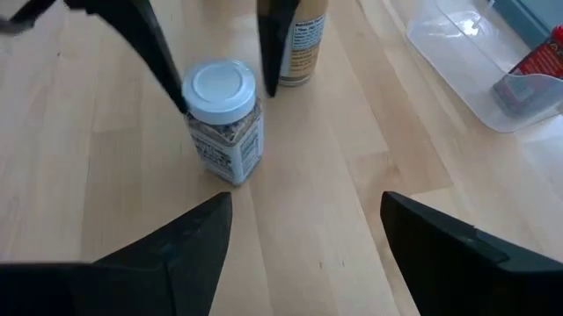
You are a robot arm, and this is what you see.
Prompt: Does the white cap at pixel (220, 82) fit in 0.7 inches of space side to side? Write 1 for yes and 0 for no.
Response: 0

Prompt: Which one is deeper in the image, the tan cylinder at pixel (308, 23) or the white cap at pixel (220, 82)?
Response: the tan cylinder

